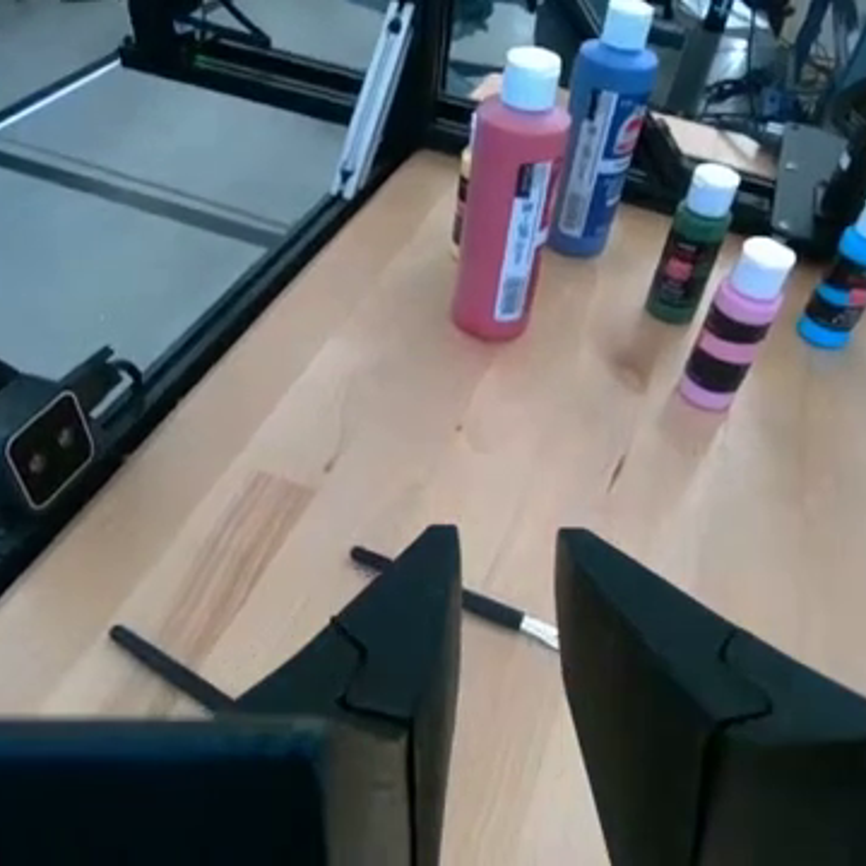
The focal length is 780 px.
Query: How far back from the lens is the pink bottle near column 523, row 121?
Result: about 0.394 m
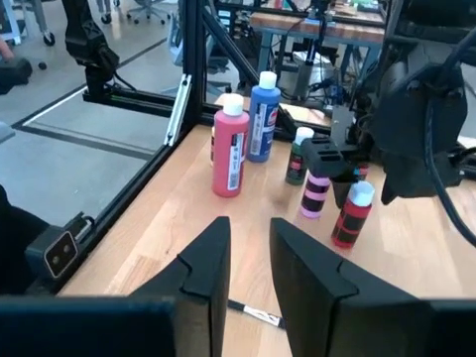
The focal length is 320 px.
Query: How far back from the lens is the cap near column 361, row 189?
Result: about 0.399 m
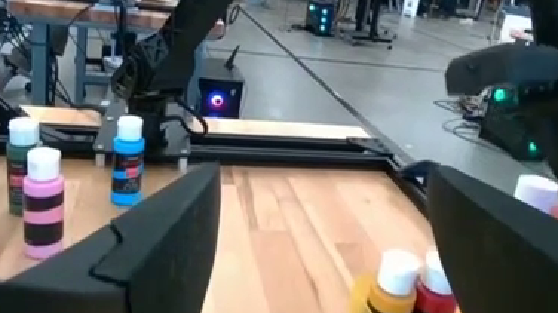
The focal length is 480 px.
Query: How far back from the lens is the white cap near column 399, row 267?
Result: about 0.342 m
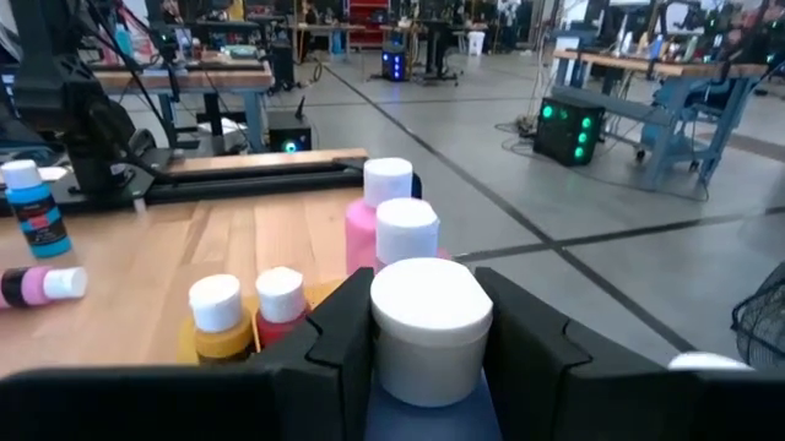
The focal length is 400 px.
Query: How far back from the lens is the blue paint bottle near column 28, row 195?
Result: about 0.394 m
